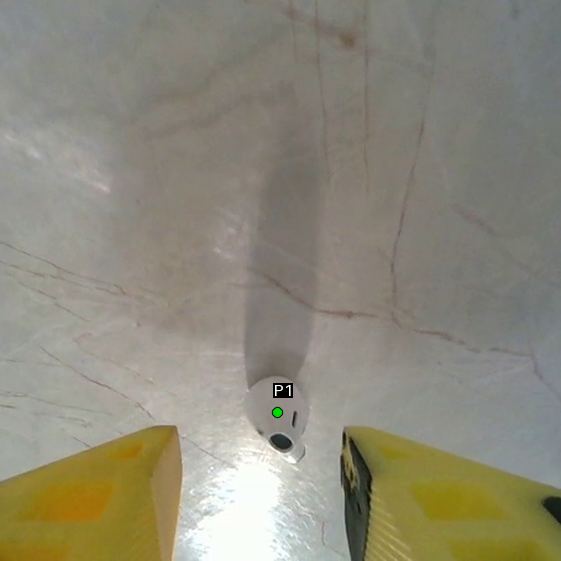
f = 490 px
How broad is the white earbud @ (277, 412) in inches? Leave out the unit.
0.6
